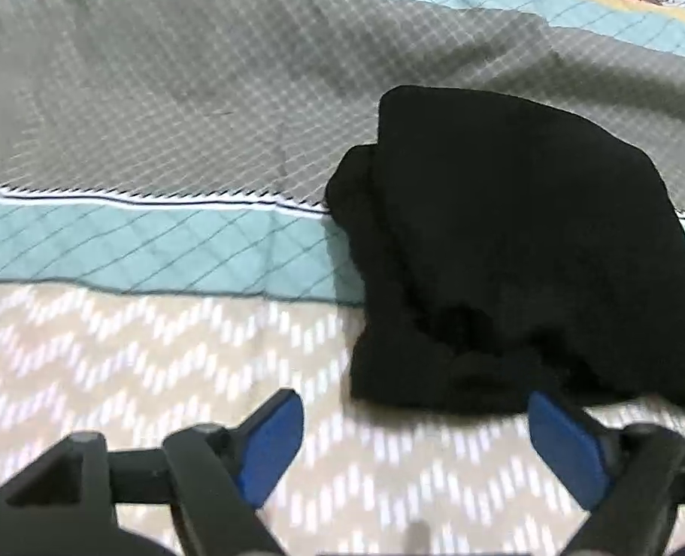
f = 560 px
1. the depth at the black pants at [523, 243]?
~27 cm
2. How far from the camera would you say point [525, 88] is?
~46 cm
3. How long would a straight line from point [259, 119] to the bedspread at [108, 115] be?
~13 cm
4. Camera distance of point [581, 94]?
~46 cm
